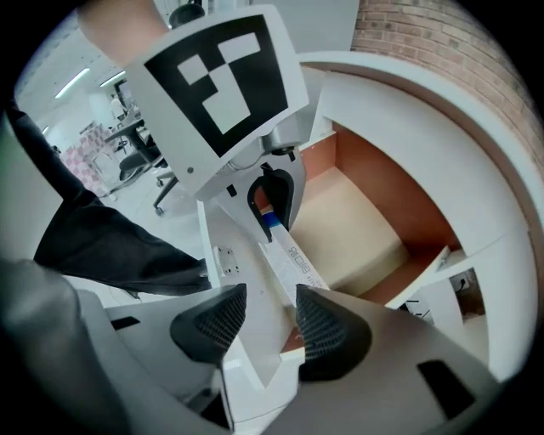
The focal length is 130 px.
Find out if the tube @ [293, 254] is farther than 0.2m from the camera
Answer:
no
How far is the spot at [232, 294] from me, looking through this camera? Report lengths in m.
Answer:
0.069
Guess how far the spot at [357, 200] is from the lens. Report lengths in m.
Answer:
0.284
Which object lies further away from the lens, the spot at [343, 209] or the spot at [213, 296]?
Answer:
spot at [343, 209]
From the camera, how far is the spot at [320, 232]? Report lengths in m.
Answer:
0.293
